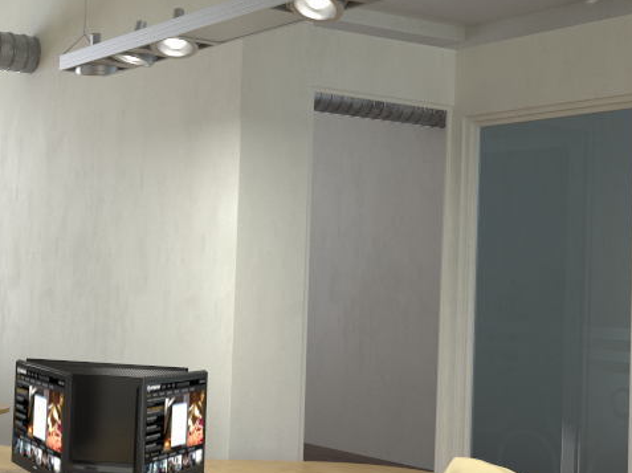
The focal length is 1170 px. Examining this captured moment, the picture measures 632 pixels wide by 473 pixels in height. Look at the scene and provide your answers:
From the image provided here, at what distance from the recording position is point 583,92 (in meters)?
7.85

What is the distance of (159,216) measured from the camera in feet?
26.5

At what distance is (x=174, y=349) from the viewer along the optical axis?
25.8 ft

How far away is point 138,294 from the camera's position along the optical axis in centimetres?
824

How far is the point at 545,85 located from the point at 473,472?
11.5ft

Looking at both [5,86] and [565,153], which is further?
[5,86]

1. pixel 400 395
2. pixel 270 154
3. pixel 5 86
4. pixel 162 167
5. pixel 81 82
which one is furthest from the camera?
pixel 400 395

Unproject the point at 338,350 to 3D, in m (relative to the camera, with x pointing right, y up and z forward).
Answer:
(0.22, -1.27, 13.71)

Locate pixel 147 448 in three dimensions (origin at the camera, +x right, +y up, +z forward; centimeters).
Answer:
(-70, -91, 504)

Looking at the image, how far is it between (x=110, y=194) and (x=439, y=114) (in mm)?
4825

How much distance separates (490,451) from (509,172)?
71.9 inches

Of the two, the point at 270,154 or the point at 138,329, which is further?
the point at 138,329

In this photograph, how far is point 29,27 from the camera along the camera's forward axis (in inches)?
386

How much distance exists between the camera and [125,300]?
8.37 meters

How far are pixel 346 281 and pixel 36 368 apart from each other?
8.51 metres

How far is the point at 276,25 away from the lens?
18.0ft

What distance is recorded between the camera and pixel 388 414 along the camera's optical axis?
1307 cm

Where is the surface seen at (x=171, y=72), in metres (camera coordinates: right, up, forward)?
(-0.96, 1.12, 8.08)

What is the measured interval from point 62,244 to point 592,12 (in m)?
5.32

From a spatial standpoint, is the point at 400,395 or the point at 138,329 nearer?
the point at 138,329

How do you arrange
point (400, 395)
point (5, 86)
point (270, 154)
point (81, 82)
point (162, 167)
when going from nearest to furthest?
point (270, 154), point (162, 167), point (81, 82), point (5, 86), point (400, 395)

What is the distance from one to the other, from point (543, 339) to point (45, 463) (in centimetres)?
389

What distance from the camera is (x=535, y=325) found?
8.11m
